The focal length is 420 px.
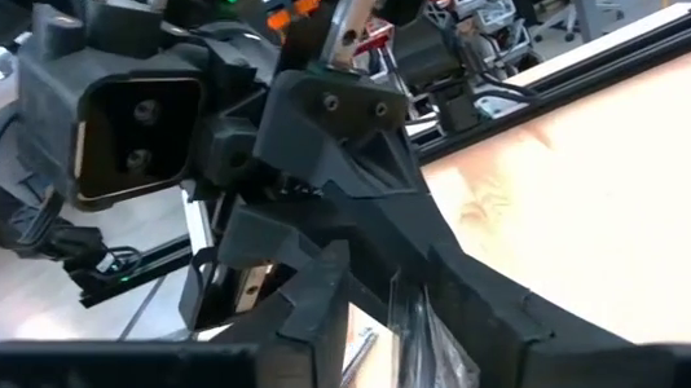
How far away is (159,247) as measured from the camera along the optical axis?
2.176 ft

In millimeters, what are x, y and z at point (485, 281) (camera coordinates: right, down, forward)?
(26, 16, 79)

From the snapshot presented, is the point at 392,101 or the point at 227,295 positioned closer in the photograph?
the point at 392,101

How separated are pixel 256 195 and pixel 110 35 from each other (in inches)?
2.68

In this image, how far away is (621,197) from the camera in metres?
0.331

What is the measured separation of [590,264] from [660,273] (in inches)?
1.58

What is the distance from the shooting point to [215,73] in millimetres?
141

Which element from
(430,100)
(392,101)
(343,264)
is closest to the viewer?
(343,264)

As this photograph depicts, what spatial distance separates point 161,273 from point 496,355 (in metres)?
0.638

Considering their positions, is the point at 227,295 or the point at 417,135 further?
the point at 417,135

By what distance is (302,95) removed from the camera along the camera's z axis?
0.124 meters

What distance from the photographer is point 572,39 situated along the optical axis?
3.016 metres

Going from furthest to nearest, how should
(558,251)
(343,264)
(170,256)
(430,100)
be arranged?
(170,256), (430,100), (558,251), (343,264)

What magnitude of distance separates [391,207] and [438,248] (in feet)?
0.076

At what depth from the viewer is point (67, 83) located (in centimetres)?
11.2

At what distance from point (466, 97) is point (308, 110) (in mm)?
435

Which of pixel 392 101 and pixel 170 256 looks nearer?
pixel 392 101

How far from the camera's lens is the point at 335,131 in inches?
5.38

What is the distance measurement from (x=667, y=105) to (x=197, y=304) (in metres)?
0.466

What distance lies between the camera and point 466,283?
0.078 metres

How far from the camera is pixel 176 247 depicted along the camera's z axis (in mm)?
641

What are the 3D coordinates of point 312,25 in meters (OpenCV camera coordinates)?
(-0.011, -0.054, 0.132)

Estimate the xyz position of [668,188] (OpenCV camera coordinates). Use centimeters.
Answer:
(24.8, -0.5, 31.7)
